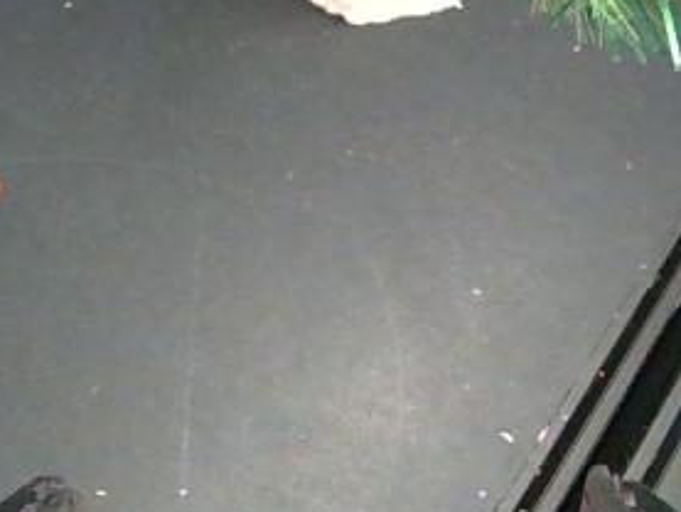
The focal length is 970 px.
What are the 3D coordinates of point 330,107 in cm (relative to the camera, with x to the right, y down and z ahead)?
(-0.4, -6.2, 39.6)

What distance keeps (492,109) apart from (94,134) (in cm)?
17.7

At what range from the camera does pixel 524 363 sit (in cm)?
42.3

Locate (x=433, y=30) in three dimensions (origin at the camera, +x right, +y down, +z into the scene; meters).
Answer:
(0.041, -0.099, 0.421)

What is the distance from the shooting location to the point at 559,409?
429 millimetres

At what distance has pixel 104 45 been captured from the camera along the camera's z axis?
360mm

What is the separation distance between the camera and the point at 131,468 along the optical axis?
0.349 m

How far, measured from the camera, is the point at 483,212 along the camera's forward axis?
42.2 cm

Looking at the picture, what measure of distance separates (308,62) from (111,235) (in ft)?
0.355

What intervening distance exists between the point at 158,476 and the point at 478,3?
9.65 inches

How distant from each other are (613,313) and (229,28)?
21.6 centimetres

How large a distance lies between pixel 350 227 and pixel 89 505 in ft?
0.474

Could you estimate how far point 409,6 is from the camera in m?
0.377

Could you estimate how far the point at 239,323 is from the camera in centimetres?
37.1

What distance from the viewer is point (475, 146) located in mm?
424

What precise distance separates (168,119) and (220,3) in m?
0.053

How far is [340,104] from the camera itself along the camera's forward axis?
0.398 metres

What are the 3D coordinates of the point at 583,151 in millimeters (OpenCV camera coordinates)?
(113, -49, 450)
